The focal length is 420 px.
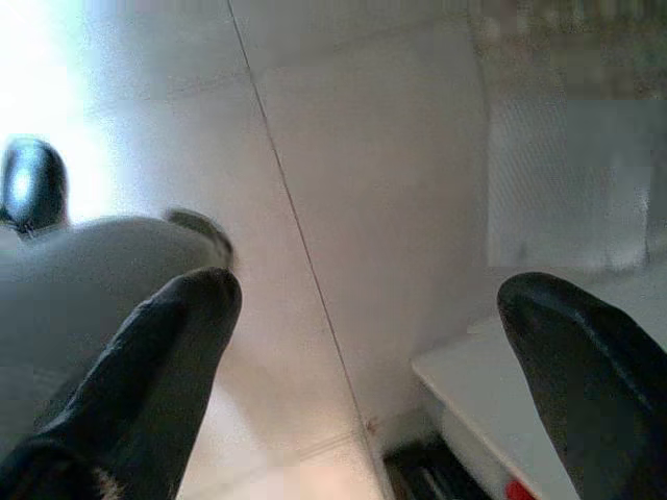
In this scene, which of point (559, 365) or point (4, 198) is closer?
point (559, 365)

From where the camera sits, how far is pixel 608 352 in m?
0.07

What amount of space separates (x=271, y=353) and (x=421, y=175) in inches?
13.80

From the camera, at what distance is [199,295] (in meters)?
0.08

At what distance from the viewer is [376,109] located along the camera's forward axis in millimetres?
604

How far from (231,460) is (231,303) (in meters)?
0.66

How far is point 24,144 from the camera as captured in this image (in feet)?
1.75

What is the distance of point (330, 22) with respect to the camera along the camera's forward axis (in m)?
0.58

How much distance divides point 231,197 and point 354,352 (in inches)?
11.91

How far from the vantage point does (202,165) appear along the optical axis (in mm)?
574

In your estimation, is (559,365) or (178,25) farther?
(178,25)

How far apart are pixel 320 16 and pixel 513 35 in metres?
0.28

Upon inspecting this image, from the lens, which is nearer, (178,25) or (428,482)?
(178,25)

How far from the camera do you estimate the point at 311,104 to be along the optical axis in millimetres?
590

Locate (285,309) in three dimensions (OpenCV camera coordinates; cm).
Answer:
(-7.4, 9.7, 63.0)

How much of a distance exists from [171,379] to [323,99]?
0.57 meters

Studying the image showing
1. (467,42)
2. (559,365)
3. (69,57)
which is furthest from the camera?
(467,42)

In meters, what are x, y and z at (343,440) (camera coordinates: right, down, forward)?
(0.015, 0.318, 0.684)

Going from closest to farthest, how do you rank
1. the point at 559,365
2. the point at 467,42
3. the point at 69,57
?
the point at 559,365
the point at 69,57
the point at 467,42

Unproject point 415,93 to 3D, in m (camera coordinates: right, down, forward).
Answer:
(0.117, -0.219, 0.608)

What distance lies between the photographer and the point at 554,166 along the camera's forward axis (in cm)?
64.5

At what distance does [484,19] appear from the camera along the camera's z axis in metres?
0.61

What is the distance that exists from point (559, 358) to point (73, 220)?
2.013ft
